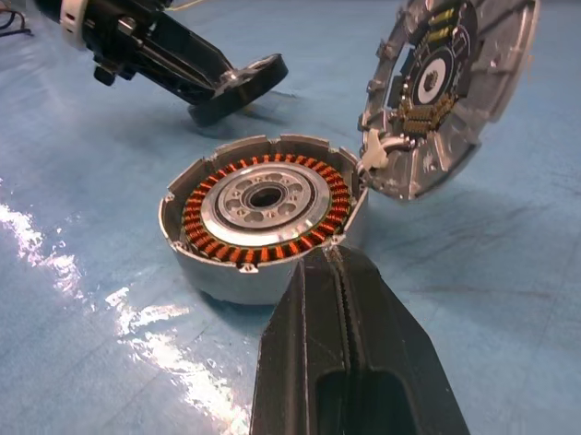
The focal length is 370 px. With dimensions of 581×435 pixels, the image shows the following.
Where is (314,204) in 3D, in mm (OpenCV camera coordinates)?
(11, -6, 171)

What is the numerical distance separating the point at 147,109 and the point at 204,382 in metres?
0.292

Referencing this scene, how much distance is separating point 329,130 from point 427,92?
0.455 ft

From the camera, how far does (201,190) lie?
0.625 ft

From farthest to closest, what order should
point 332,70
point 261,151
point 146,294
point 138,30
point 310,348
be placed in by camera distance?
point 332,70 > point 138,30 > point 261,151 > point 146,294 > point 310,348

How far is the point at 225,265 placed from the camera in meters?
0.141

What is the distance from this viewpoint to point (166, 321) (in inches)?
6.55

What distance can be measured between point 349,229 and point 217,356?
75 millimetres

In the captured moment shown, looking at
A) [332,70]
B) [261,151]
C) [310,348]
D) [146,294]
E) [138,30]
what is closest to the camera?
[310,348]

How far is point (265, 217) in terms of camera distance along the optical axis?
168 mm

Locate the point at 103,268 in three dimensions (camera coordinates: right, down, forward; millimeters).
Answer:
(-103, 28, 198)

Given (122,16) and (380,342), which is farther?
(122,16)

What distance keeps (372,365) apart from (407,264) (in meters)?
0.118

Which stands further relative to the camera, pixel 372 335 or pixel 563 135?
pixel 563 135

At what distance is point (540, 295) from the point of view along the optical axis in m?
0.151

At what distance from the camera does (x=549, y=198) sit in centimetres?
19.1

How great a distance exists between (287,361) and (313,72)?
0.348 metres

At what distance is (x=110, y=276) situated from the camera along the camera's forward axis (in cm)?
19.3

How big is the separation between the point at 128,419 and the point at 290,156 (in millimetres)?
144

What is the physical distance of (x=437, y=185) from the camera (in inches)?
4.69

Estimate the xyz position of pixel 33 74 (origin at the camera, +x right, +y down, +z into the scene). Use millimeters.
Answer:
(-355, -198, 493)

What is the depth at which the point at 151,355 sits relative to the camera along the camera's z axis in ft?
0.506

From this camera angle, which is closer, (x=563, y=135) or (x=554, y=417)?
(x=554, y=417)
